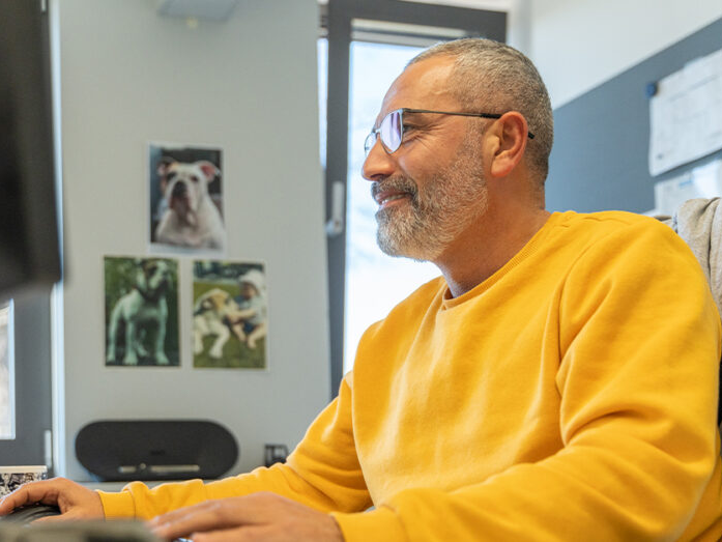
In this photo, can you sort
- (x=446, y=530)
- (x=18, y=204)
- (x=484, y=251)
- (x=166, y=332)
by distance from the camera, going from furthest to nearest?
1. (x=166, y=332)
2. (x=484, y=251)
3. (x=446, y=530)
4. (x=18, y=204)

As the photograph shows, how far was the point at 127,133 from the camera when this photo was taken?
9.62 feet

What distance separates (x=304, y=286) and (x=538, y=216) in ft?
5.18

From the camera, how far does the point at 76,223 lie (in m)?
2.84

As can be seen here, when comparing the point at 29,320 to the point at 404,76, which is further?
the point at 29,320

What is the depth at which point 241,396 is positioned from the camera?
9.64 ft

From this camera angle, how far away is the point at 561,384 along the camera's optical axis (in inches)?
46.1

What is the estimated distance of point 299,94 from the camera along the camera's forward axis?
10.3 ft

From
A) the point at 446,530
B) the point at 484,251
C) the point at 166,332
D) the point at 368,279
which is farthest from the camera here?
the point at 368,279

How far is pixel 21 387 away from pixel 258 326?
2.27 feet

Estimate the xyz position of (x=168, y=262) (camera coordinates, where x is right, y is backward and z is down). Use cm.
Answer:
(-54, -291, -2)

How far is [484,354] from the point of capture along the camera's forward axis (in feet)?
4.38

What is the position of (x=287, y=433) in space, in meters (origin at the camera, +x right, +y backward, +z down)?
(-0.21, -2.96, 0.47)

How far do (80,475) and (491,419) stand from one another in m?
1.76

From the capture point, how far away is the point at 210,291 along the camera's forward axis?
9.67ft

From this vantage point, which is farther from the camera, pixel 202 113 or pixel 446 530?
pixel 202 113

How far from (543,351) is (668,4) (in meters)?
2.06

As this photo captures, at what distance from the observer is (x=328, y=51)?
11.3 feet

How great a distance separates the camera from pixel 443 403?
1.35 meters

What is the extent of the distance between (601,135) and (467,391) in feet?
6.87

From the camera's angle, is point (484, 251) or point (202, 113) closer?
point (484, 251)

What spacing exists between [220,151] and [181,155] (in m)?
0.12

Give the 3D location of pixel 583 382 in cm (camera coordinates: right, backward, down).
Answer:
(24, -112, 12)
